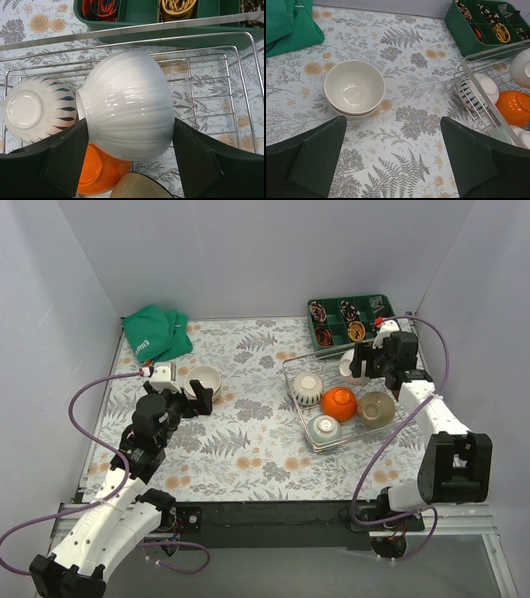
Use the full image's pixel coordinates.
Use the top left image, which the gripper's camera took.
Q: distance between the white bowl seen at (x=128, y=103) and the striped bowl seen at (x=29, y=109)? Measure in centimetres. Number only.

17.4

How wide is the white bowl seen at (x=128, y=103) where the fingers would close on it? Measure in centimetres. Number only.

7.3

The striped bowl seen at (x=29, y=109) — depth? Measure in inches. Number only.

8.9

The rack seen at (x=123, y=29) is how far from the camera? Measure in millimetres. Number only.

198

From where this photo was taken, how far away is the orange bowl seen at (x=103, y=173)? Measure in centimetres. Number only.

20.8

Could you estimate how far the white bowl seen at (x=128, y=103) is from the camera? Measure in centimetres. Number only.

12.4

